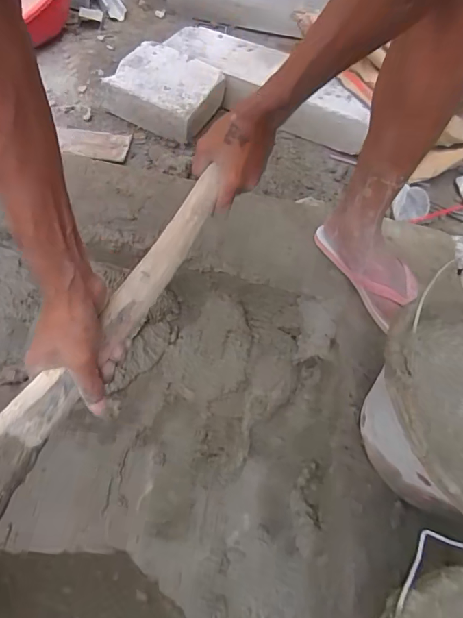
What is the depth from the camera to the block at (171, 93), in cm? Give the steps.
Edge pixels: (116, 68), (216, 113)
True size across the line of sight: about 27.1 cm
Apparent size = sqrt((216 - 116)^2 + (113 - 68)^2) = 110 px
Focal length: about 430 px
Depth = focal length * true size / apparent size = 430 * 27.1 / 110 = 105.9 cm
